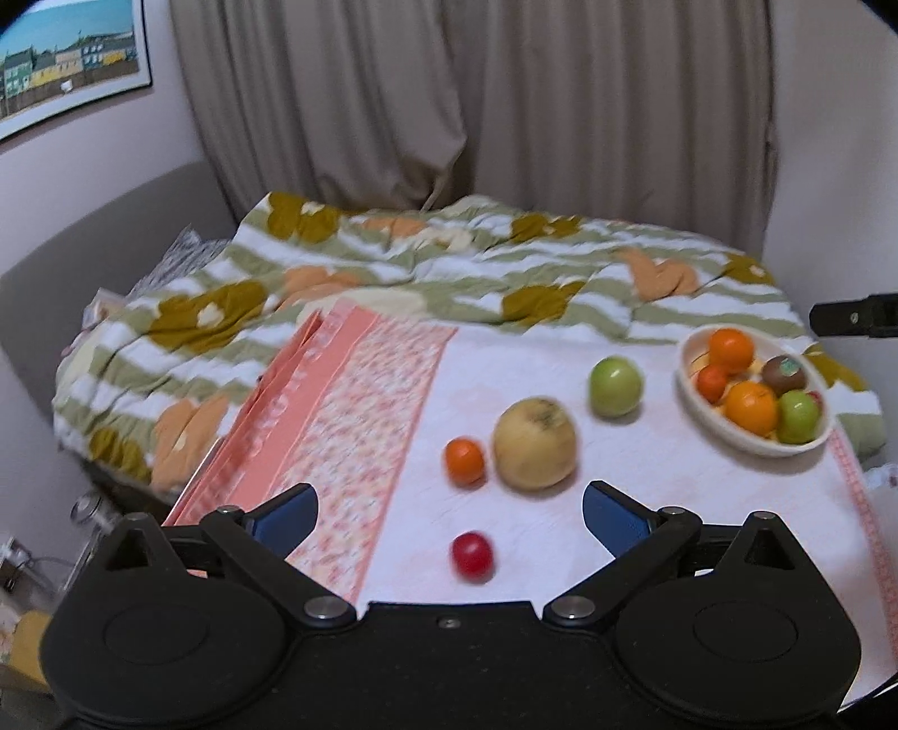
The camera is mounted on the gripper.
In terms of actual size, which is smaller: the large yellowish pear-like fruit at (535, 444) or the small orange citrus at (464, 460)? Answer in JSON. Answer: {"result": "small orange citrus"}
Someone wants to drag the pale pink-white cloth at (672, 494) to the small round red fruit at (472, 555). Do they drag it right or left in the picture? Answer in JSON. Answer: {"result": "left"}
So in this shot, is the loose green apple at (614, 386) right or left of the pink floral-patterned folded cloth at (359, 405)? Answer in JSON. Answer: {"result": "right"}
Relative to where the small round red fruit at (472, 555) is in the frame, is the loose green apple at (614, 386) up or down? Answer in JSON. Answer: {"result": "up"}
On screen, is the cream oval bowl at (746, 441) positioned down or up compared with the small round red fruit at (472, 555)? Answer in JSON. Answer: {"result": "up"}
